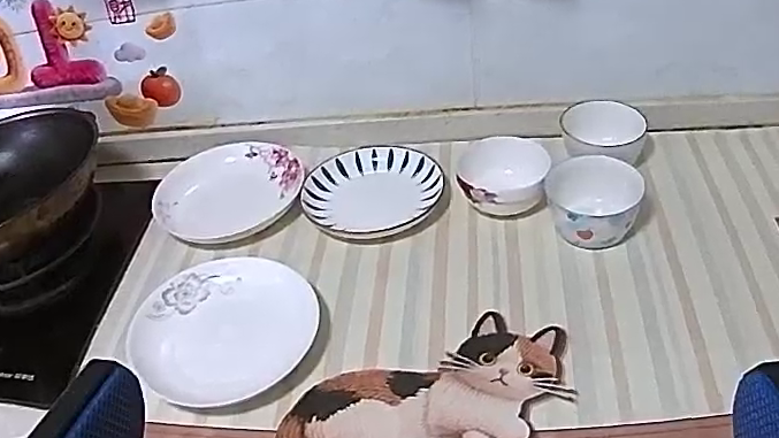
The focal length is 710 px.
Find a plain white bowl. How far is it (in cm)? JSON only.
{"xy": [604, 129], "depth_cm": 94.2}
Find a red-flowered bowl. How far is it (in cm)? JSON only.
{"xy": [503, 177], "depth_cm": 91.2}
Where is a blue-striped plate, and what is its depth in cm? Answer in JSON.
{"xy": [371, 194], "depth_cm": 95.7}
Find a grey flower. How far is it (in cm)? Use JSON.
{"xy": [221, 332], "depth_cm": 76.5}
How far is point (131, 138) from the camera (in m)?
1.06
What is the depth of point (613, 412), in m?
0.65
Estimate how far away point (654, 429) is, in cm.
62.4
